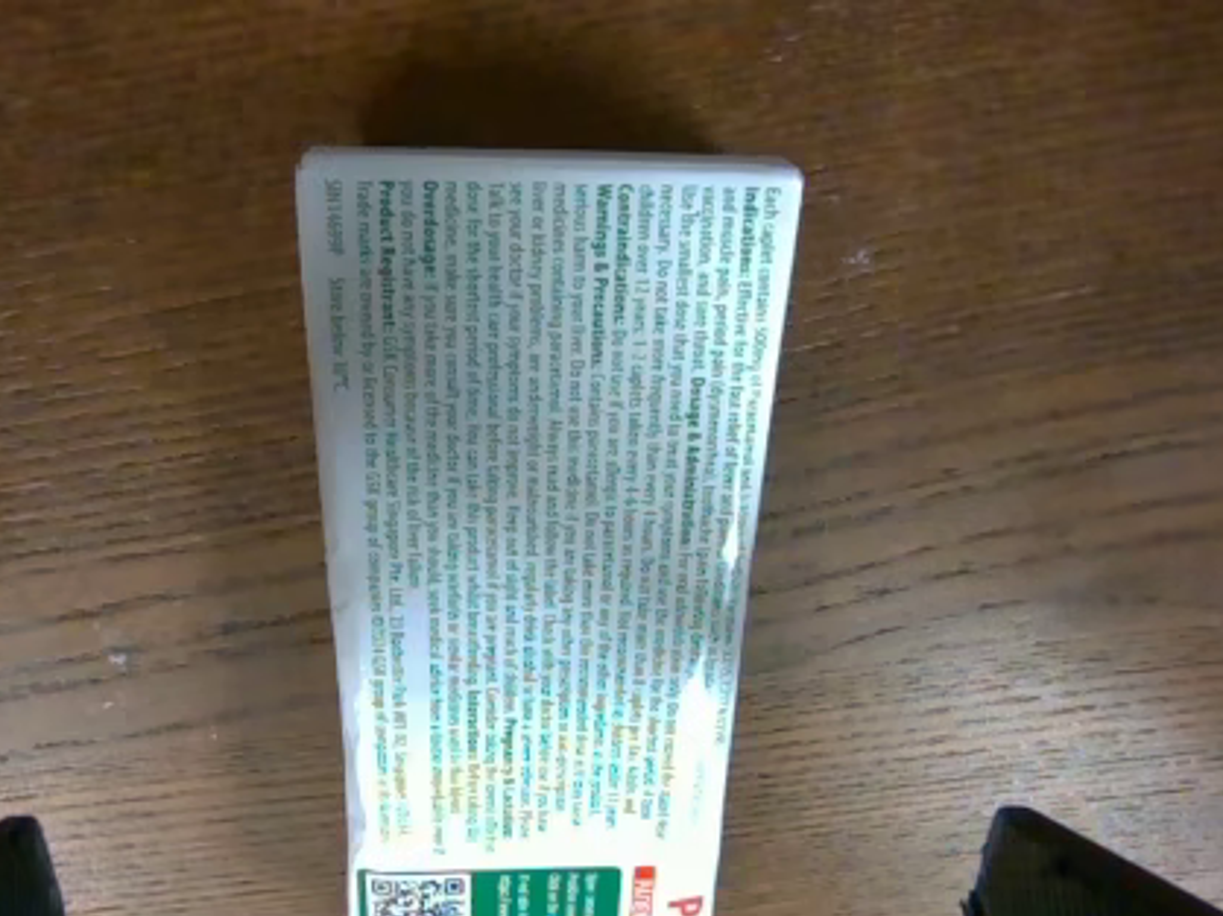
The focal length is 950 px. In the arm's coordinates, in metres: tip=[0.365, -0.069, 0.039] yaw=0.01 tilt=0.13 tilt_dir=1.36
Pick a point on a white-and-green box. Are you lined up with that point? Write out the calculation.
White-and-green box: pixel (554, 586)
Going straight down, the gripper lands at: (515, 753)
Error right in the image ≈ 0.004 m
Error up in the image ≈ 0.022 m
Image right, in the arm's axes = (cos(yaw), sin(yaw)) = (cos(0.01), sin(0.01)) = (1.000, 0.010)
Image up, in the arm's axes = (-sin(yaw), cos(yaw)) = (-0.010, 1.000)
Move = error right × image right + error up × image up = 0.004 × (1.000, 0.010) + 0.022 × (-0.010, 1.000) = (0.004, 0.022) m
Goal = tip + move = (0.365, -0.069) + (0.004, 0.022) = (0.369, -0.047) m
Length of the move = √(0.004² + 0.022²) = 0.022 m
Lined up (within 0.02 m)? 0.022 ≥ 0.02, so no
